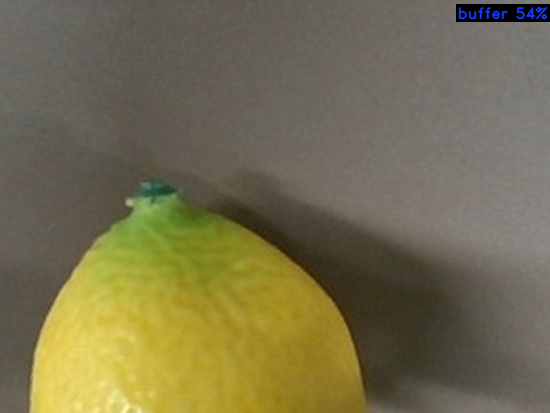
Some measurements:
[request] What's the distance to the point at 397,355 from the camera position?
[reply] 0.174 m
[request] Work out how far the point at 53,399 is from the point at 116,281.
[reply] 0.021 m
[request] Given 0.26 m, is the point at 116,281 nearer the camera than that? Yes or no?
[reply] Yes
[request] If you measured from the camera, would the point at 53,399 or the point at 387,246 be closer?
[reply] The point at 53,399
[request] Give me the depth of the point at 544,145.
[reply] 0.148 m
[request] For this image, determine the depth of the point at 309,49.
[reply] 0.147 m
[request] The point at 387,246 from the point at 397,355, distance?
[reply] 0.026 m
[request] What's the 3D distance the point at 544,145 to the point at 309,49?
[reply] 0.047 m
